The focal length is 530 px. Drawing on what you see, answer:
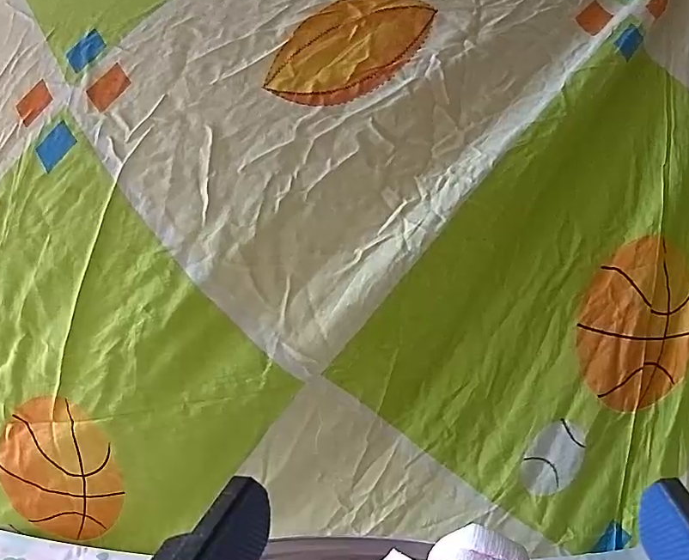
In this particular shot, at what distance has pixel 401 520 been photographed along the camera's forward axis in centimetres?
43.3

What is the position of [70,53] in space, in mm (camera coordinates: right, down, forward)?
(-291, -234, 455)

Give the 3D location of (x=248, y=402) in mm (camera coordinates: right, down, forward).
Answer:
(-82, 99, 427)

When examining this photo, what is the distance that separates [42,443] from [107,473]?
0.072m

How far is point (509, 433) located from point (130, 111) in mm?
451

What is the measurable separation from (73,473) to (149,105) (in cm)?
33.7

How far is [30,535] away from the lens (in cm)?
43.7

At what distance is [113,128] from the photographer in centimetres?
44.2

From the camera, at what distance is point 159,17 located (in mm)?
456

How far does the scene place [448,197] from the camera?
1.409 feet

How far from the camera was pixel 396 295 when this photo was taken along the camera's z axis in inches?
16.94

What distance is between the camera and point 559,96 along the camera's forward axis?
1.434 feet

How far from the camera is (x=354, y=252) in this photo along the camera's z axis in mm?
434

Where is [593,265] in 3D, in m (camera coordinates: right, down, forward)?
(0.223, -0.016, 0.441)

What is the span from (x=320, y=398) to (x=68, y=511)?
0.282 meters

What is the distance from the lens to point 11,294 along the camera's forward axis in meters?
0.428

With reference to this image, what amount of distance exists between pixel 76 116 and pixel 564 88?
460 mm

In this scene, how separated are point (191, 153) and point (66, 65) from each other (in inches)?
7.51
